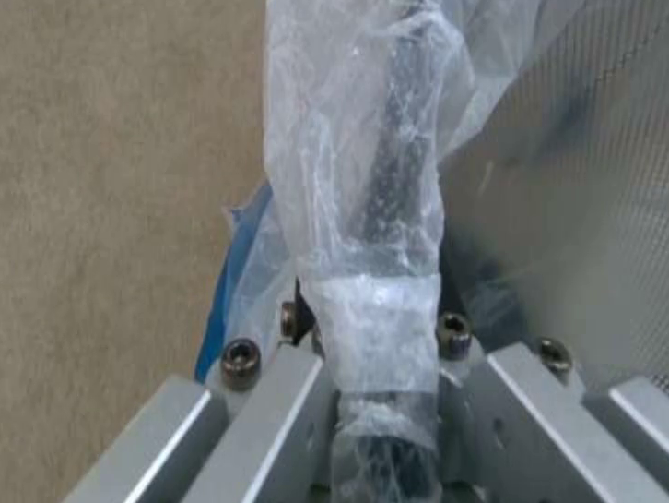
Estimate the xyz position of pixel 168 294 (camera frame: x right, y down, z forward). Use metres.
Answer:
(-0.150, 0.029, 0.407)

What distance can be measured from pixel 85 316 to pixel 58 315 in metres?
0.023

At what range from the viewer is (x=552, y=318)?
255 millimetres

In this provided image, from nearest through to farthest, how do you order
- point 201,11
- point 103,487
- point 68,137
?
point 103,487 → point 68,137 → point 201,11

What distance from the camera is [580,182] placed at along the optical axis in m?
0.229

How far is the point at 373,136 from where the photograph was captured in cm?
9.8

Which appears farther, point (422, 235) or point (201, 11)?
point (201, 11)

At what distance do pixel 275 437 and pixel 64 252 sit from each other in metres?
0.414

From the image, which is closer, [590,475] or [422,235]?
[590,475]

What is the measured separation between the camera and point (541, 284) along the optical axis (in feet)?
0.855

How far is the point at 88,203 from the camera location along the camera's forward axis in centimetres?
42.7

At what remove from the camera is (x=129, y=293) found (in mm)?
404

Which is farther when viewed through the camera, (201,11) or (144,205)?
(201,11)

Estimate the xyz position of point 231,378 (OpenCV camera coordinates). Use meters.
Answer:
(-0.021, 0.020, 0.094)

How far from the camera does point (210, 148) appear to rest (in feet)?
1.502

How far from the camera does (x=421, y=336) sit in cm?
9.6

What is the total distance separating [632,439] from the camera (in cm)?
7.7

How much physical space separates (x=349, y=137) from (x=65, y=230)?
16.01 inches

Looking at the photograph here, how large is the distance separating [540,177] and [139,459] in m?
0.231

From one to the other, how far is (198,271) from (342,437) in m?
0.347

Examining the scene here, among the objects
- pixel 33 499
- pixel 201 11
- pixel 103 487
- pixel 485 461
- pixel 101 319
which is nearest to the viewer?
pixel 103 487

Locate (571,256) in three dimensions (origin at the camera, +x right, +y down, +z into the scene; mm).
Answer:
(127, 2, 243)

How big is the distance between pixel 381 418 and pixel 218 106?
1.404 ft
